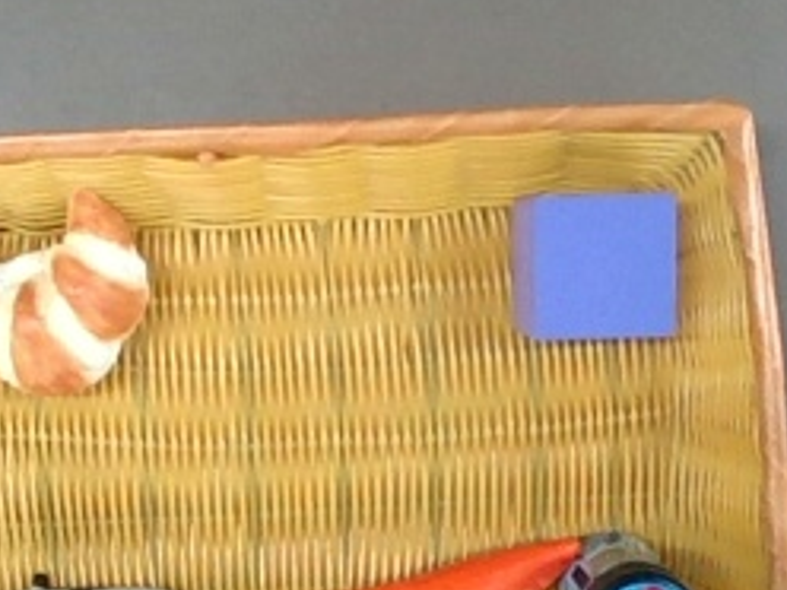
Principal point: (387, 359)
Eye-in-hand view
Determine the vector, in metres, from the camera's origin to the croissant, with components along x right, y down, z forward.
(-0.152, -0.029, 0.531)
